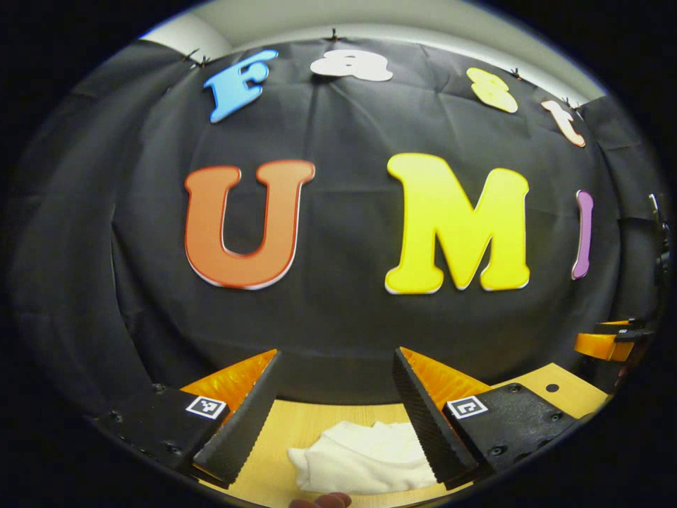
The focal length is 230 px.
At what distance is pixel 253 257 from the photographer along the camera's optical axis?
409mm

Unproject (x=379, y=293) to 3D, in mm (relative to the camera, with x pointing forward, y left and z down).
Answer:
(399, -74, 82)

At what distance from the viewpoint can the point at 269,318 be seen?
407 millimetres

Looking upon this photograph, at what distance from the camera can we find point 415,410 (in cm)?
6.7

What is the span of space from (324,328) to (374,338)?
99 mm

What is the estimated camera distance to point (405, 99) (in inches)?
15.28

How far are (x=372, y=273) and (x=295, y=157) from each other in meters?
0.297

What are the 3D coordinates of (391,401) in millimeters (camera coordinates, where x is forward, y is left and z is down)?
(406, -120, 385)

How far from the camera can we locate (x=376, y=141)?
39.5cm

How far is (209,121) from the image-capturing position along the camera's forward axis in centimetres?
40.4

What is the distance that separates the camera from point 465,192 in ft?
1.251

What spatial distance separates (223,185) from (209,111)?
0.943ft

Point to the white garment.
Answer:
[364, 455]

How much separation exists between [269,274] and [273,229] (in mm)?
95

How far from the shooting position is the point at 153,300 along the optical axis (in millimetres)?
389
